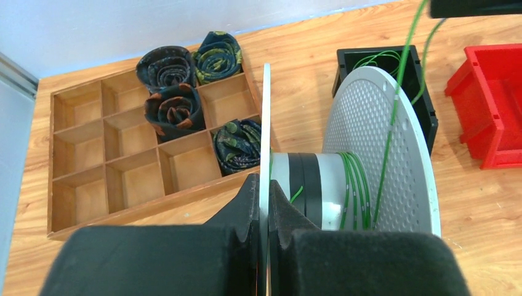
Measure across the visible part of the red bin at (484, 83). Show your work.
Physical size ≈ 18.4 cm
Opposite edges: (483, 45), (483, 168)
Apparent size = 168 - 45 = 123 px
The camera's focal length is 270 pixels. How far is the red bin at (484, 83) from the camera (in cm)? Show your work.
Distance = focal length × physical size / apparent size = 270 × 18.4 / 123 = 40.4 cm
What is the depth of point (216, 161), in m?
0.392
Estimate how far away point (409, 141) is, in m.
0.113
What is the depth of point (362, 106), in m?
0.166
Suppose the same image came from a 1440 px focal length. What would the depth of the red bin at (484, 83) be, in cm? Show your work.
Distance = focal length × physical size / apparent size = 1440 × 18.4 / 123 = 215.4 cm
